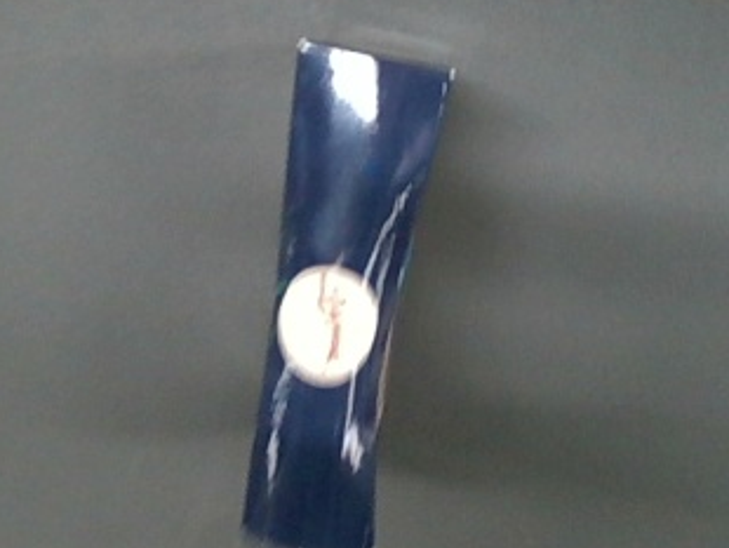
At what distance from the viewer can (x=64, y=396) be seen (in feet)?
0.943

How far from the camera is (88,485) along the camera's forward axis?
294 millimetres

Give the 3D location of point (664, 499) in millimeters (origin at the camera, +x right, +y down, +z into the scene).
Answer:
(94, 71, 291)

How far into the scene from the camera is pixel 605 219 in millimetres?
271

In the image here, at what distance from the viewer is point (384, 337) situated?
8.41 inches

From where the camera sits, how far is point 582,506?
29.2 cm

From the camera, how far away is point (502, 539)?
295 mm

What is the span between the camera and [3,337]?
28.4cm

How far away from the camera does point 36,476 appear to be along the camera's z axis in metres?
0.294

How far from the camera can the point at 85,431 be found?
29.0cm
